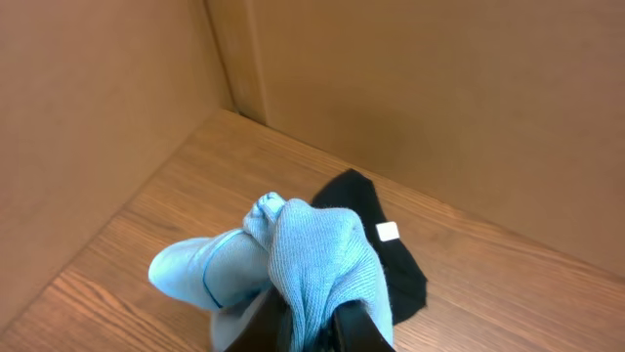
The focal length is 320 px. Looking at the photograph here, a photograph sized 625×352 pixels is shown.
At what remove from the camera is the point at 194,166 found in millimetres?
576

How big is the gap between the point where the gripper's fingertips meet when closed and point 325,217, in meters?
0.02

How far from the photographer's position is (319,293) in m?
0.08

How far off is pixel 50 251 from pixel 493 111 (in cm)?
61.0

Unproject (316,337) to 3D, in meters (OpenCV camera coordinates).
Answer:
(0.001, 0.038, 0.075)

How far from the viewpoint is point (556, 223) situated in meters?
0.47

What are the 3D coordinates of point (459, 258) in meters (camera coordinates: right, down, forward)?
(0.233, 0.130, 0.505)

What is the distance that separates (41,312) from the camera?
16.87 inches

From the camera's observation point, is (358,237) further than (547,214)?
No

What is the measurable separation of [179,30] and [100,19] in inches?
4.87

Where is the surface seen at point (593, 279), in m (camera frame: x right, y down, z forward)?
(0.443, 0.162, 0.498)

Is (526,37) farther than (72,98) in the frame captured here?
No

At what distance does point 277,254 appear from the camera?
3.44 inches

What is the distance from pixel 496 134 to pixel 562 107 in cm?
7.6

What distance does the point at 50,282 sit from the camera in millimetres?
451

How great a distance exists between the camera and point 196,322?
0.43 metres

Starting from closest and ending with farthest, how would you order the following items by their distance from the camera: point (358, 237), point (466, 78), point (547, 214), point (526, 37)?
point (358, 237) → point (526, 37) → point (466, 78) → point (547, 214)

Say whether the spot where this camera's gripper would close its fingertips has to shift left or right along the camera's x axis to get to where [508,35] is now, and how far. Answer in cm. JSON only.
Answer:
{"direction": "right", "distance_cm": 19.1}

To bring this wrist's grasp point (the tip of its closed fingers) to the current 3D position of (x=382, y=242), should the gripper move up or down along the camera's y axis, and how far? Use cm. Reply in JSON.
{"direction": "down", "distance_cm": 6.8}

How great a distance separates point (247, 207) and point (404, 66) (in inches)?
12.81

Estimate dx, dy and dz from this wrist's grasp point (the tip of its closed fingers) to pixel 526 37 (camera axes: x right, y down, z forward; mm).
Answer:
(205, -167, 205)

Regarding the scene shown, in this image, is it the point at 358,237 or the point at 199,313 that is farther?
the point at 199,313

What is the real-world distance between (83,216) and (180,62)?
0.28 meters

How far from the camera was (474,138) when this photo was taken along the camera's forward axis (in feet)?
1.37

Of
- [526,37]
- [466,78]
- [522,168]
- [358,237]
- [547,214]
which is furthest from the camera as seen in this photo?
[547,214]

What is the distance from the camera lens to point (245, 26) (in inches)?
18.05
